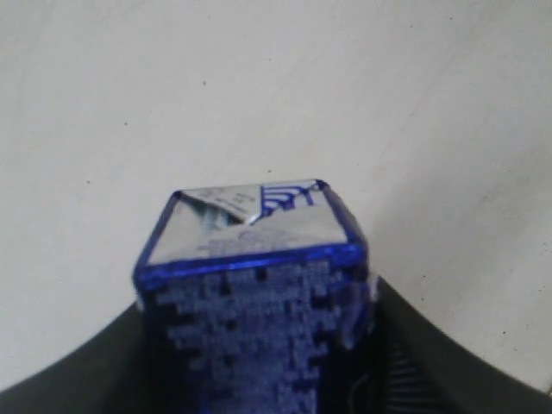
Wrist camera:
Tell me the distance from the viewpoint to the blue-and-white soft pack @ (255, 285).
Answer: About 0.074 m
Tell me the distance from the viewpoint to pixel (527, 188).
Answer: About 0.211 m
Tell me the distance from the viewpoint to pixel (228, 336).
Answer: About 0.076 m
